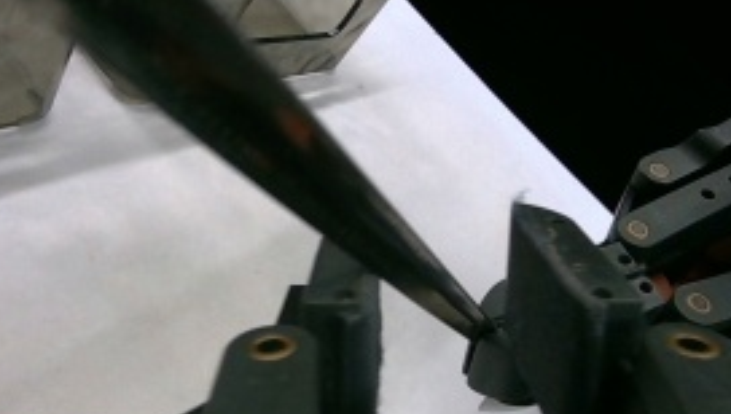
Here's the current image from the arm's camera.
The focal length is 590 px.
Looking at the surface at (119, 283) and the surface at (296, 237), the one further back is the surface at (296, 237).
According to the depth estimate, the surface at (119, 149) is 22.7 cm from the camera.
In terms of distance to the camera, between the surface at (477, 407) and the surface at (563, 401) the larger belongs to the surface at (477, 407).
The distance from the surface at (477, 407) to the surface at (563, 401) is 18.7 cm.
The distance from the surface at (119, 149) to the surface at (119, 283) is 5.9 cm.
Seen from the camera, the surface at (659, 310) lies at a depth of 12.2 cm.
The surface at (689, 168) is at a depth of 14.4 cm.
